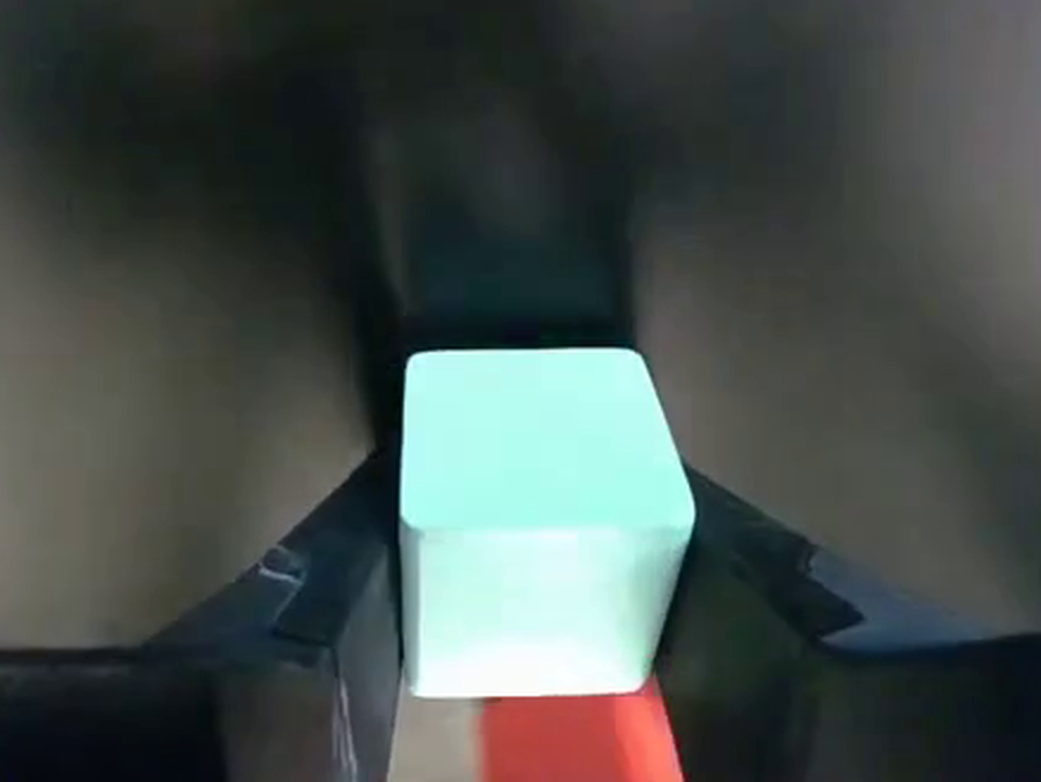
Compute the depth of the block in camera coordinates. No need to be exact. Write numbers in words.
Eighty-one millimetres.
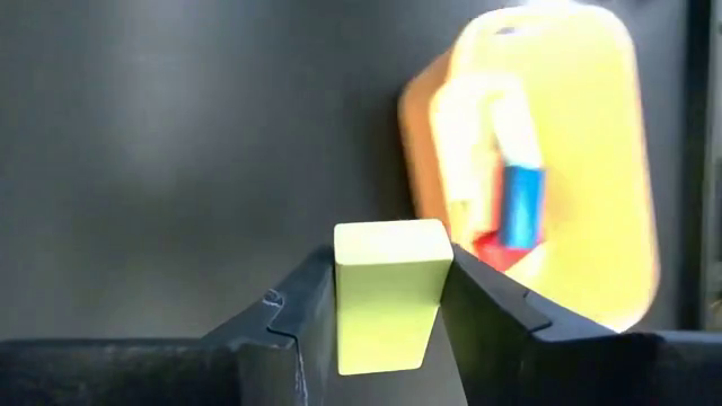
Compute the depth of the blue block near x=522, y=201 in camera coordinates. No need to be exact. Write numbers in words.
Two hundred seventy-five millimetres.
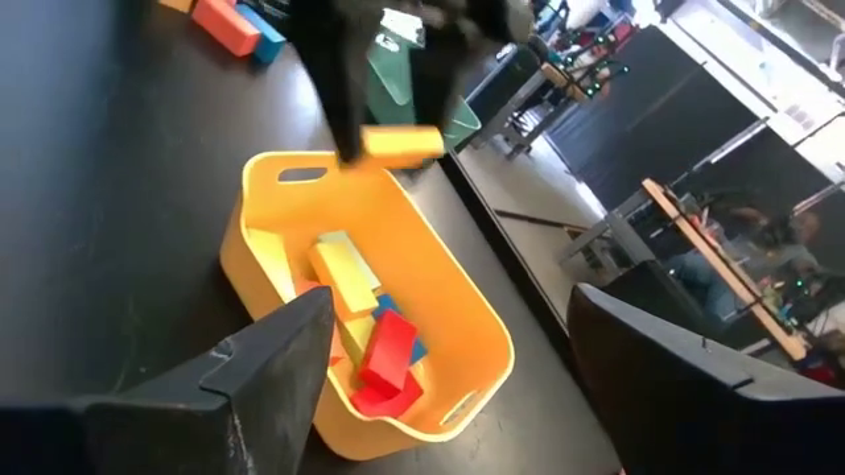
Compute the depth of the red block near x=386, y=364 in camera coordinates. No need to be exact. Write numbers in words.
Two hundred ninety-six millimetres.
